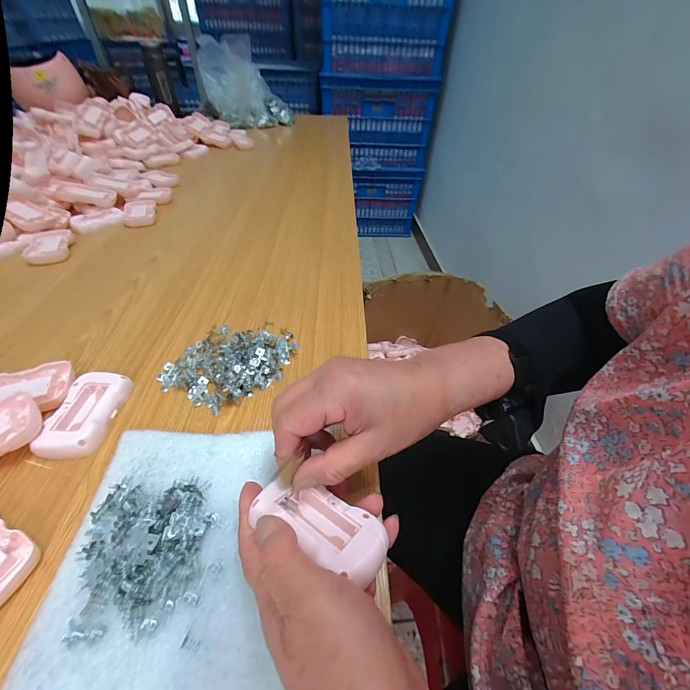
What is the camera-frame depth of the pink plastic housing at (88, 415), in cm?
30.1
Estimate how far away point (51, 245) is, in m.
0.513
